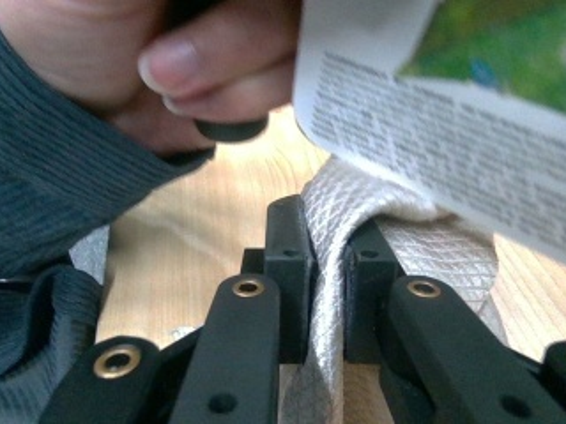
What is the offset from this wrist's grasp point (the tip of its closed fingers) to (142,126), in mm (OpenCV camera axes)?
(-48, -32, 1)

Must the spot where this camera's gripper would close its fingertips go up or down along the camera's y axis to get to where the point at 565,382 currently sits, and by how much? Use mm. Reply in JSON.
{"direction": "down", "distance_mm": 17}

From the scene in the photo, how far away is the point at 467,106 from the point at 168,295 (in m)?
0.175

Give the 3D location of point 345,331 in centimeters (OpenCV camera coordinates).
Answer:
(1.3, 2.5, 8.1)

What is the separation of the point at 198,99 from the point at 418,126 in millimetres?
51

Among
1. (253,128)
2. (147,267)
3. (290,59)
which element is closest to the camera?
(290,59)

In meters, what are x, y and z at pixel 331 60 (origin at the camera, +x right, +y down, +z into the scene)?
(0.010, -0.031, 0.078)

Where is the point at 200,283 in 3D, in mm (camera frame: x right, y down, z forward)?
(-44, 39, 206)

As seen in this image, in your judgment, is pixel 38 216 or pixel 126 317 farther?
pixel 126 317

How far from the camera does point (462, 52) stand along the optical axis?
6.3 cm

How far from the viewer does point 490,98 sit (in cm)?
6.4

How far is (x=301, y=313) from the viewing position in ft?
0.260

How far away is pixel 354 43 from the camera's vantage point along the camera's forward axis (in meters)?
0.073

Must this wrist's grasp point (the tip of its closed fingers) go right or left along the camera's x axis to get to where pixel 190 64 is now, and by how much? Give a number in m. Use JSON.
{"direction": "left", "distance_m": 0.026}

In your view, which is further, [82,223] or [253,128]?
[82,223]

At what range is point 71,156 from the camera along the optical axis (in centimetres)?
11.1

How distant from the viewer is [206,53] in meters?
0.080

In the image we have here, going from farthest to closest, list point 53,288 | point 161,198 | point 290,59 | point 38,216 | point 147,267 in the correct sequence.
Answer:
point 161,198 > point 147,267 > point 53,288 > point 38,216 > point 290,59

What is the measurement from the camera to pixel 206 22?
7.8 cm

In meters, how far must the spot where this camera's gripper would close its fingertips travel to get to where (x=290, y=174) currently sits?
0.146

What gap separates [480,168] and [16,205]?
0.471ft

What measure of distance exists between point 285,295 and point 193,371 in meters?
0.030

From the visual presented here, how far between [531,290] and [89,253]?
240 mm

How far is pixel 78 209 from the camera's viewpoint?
13.4 centimetres

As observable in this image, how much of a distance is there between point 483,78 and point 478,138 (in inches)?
0.43

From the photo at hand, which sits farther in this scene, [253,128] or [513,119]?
[253,128]

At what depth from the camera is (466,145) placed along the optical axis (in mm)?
72
